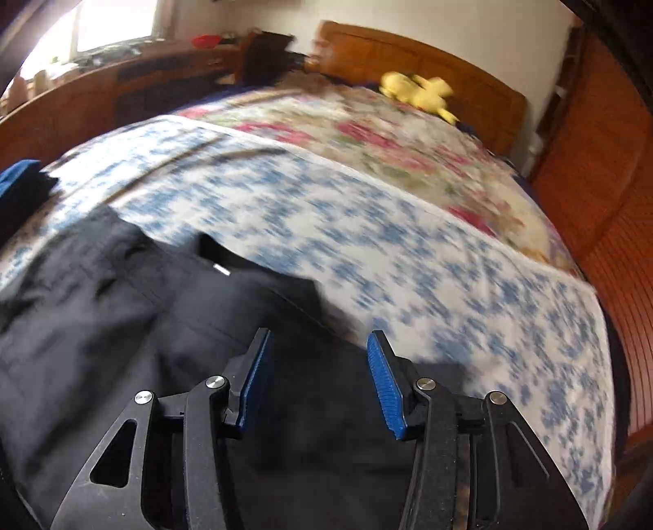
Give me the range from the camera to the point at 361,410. 0.164 metres.
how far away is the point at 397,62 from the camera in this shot 1.110 metres.
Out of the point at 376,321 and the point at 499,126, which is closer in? The point at 376,321.
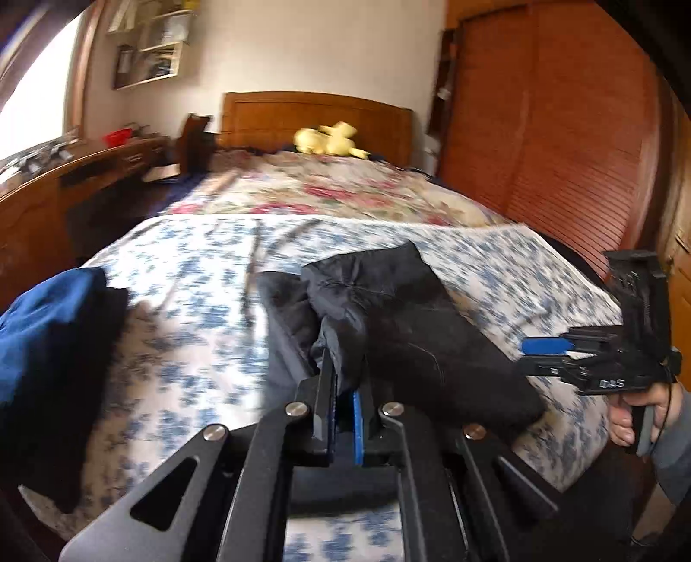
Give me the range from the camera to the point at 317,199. 0.934 metres.
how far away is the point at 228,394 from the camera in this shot 0.255 metres.
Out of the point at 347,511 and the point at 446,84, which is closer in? The point at 347,511.
